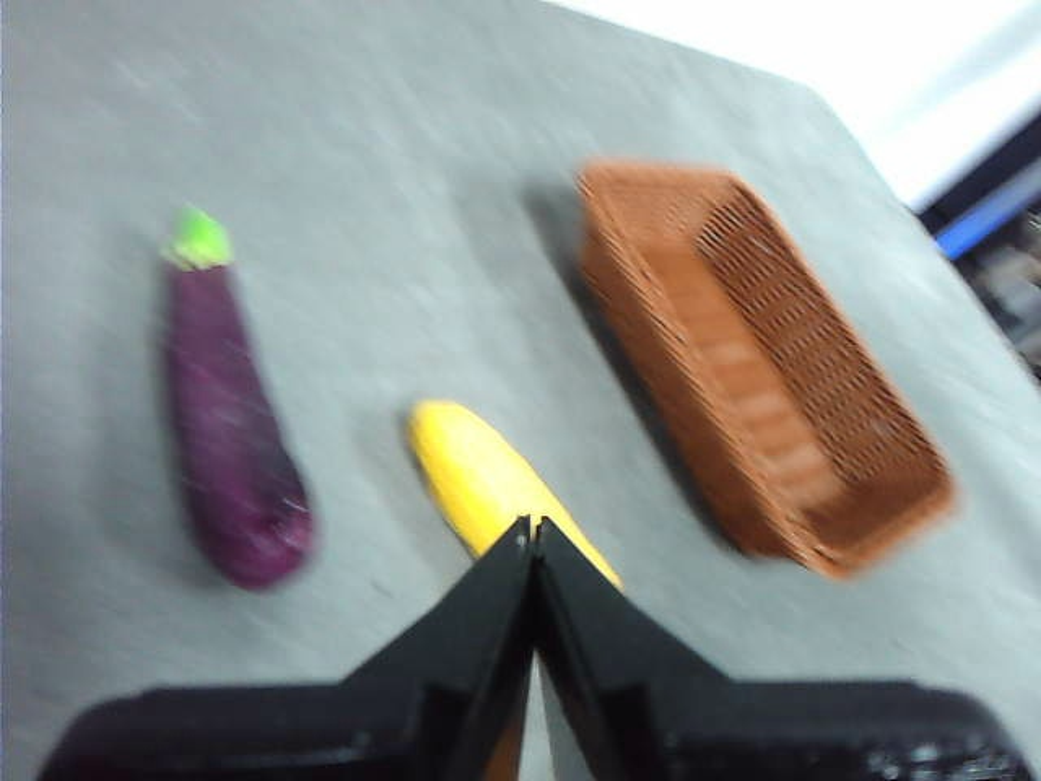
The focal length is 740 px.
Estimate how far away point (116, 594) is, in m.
0.260
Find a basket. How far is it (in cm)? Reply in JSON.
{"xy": [815, 467], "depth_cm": 51.1}
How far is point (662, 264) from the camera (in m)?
0.552
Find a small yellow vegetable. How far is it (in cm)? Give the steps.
Location: (482, 480)
Endpoints: (463, 540), (541, 478)
Size in the image = √((541 − 463)² + (540 − 478)²) = 100 px
True size ≈ 4.6 cm
Distance = focal length × true size / size in the image = 740 × 4.6 / 100 = 34.0 cm
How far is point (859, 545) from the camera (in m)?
0.394
